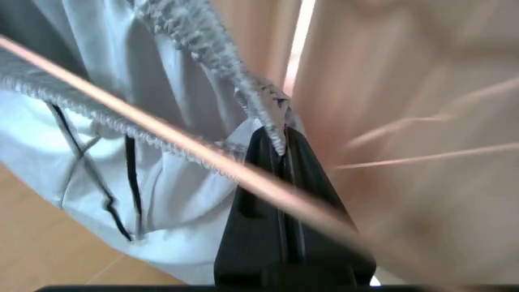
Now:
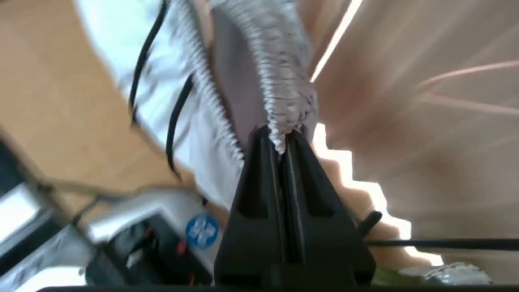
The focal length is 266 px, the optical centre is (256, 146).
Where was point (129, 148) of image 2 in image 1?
[89, 268]
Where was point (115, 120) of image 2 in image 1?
[75, 239]
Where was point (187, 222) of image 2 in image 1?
out of view
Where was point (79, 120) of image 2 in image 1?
[33, 246]
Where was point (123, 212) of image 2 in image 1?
out of view
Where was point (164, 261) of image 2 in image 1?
out of view
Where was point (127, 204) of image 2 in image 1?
out of view
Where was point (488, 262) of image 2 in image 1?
out of view
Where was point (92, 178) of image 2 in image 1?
out of view
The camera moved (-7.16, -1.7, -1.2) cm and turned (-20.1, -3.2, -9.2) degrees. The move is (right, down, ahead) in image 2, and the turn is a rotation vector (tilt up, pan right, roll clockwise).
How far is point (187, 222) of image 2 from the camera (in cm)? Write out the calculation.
In image 1: out of view, so can't triangulate
Depth by eye ≈ 85.3 cm
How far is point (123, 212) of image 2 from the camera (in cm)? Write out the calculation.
In image 1: out of view, so can't triangulate
Depth by eye ≈ 82.6 cm
